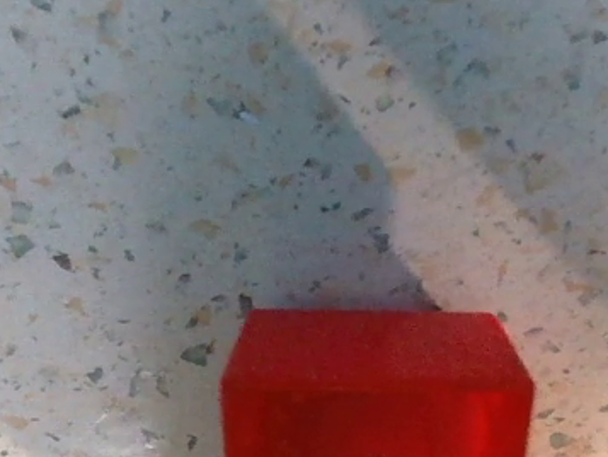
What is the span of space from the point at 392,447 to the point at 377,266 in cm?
2.5

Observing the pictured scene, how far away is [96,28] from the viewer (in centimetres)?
8.2

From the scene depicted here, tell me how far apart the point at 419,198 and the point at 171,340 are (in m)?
0.038

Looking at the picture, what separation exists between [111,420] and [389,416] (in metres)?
0.046

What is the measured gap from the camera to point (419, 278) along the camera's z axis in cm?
8.6

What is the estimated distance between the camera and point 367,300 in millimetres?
87

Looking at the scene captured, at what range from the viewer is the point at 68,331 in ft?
0.300

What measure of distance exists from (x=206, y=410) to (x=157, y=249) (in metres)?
0.024

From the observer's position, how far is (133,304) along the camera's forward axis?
3.54 inches

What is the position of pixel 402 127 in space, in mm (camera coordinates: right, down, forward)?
(12, -12, 82)

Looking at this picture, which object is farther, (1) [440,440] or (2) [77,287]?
(2) [77,287]

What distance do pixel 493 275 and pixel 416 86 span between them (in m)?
0.026

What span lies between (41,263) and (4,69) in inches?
0.94

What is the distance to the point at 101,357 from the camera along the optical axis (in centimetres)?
9.2

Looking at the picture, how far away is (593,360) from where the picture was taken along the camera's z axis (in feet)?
0.286

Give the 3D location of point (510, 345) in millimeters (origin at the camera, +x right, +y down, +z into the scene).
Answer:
(24, 13, 75)

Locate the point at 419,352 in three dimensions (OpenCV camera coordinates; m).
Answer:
(0.013, 0.014, 0.073)

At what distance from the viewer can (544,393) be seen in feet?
0.292

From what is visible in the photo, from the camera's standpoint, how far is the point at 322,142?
0.083 meters
